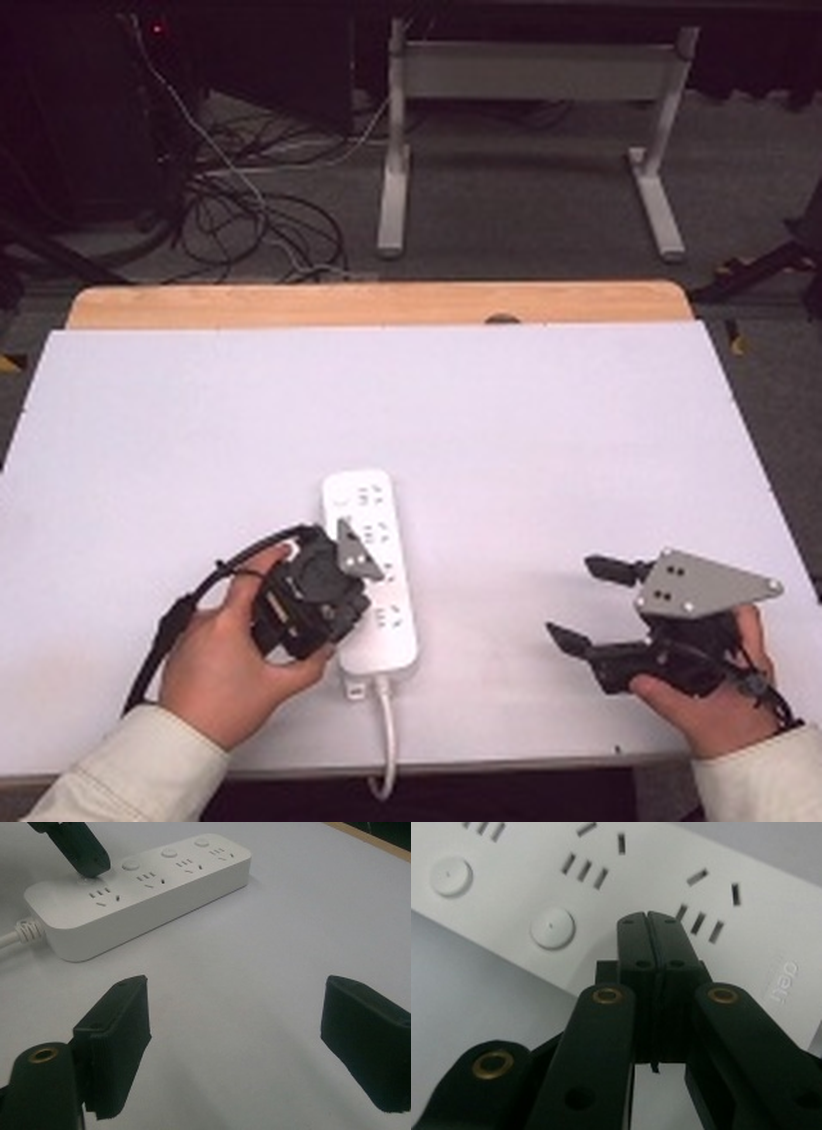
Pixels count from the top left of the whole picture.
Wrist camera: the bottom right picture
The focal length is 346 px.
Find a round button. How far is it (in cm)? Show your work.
Position in the image: (553, 927)
Endpoints: (538, 945), (569, 914)
Size in pixels = √((569 − 538)² + (945 − 914)²) = 44 px
Real size ≈ 1.4 cm
Depth = focal length × real size / size in pixels = 346 × 1.4 / 44 = 11.0 cm
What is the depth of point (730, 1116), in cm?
6.5
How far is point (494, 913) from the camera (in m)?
0.117
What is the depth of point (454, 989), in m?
0.146
